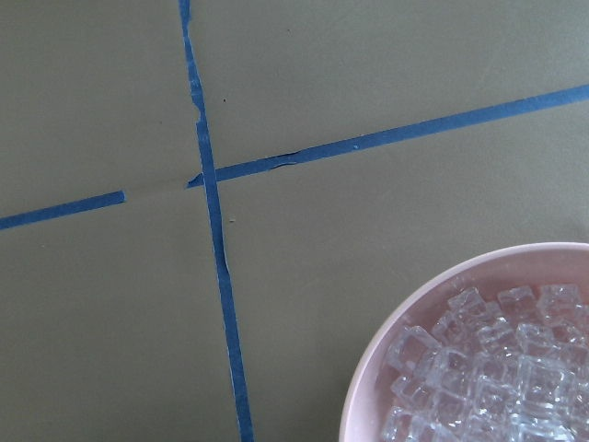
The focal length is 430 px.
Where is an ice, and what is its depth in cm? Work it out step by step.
Pixel: (559, 301)
Edges: (559, 284), (559, 321)
Apparent size = 321 - 284 = 37 px
Real size ~ 2.1 cm
Depth = focal length * real size / apparent size = 430 * 2.1 / 37 = 24.4 cm
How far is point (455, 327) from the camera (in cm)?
25.5
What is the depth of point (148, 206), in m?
0.337
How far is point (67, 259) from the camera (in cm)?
34.3
